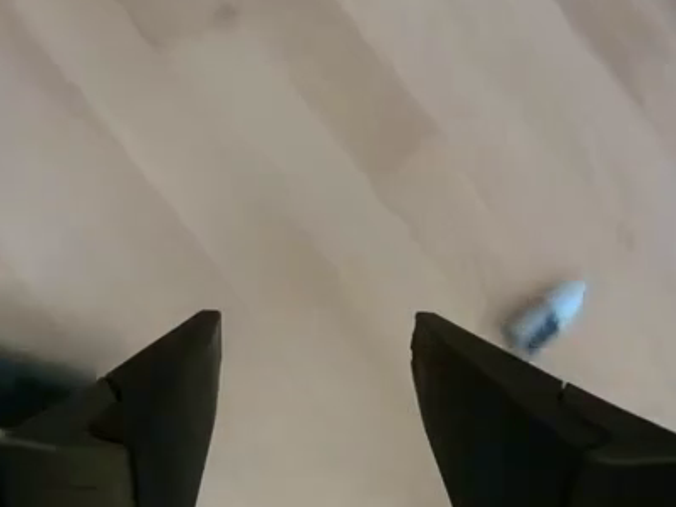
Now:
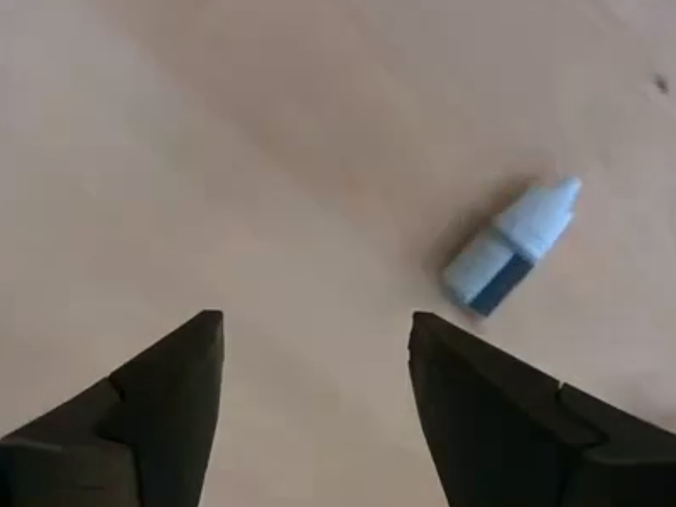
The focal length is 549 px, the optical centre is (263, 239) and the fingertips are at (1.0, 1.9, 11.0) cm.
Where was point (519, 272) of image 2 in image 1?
[549, 332]
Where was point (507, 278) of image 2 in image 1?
[543, 335]
